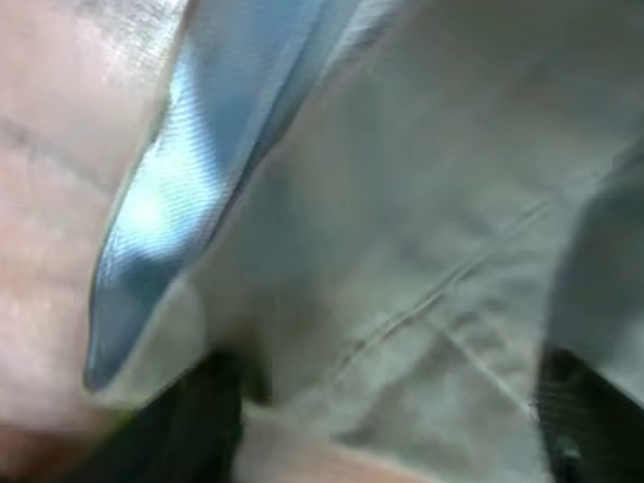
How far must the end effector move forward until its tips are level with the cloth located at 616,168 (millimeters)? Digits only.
10

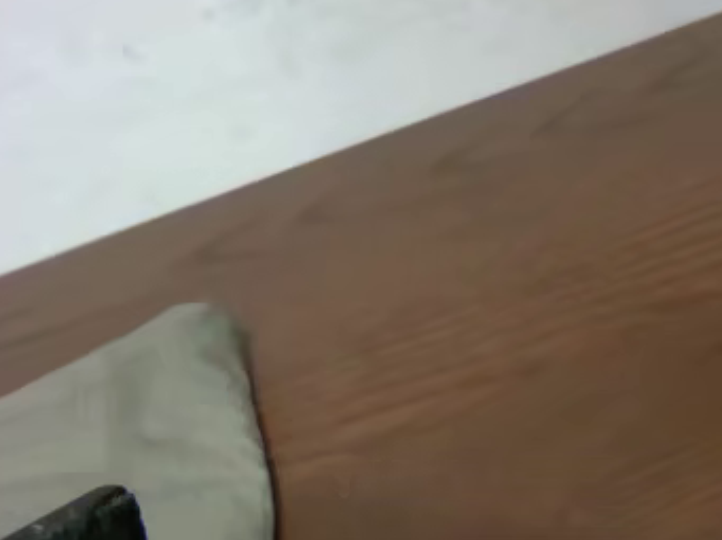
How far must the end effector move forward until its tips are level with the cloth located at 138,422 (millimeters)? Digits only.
201

